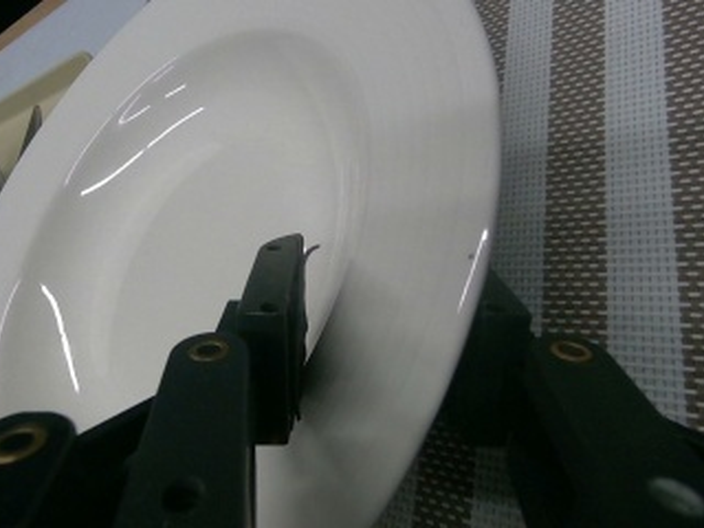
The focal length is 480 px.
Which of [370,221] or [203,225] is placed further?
[203,225]

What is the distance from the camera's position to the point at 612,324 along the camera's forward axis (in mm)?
94

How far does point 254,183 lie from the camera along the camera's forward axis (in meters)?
0.154

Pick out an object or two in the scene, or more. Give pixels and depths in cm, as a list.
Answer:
- placemat (652, 163): 10.1 cm

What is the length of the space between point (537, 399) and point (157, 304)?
131 millimetres

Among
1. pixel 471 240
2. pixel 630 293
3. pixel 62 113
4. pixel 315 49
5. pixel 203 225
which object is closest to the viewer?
pixel 471 240

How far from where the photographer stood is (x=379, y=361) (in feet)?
0.234

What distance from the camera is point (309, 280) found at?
0.381 ft

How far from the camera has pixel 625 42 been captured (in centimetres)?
11.3

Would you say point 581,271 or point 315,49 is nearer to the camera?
point 581,271

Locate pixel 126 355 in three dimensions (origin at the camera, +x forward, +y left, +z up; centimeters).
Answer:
(15.7, 7.7, -3.1)

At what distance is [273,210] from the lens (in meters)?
0.145

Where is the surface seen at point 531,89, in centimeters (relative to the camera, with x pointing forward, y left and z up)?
(12.2, -4.5, 4.4)

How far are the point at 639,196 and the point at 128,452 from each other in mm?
105

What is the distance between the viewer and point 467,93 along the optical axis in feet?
0.288

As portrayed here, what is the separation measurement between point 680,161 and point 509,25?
0.200 ft

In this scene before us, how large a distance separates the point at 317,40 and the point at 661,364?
0.109 meters

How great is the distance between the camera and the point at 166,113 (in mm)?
179
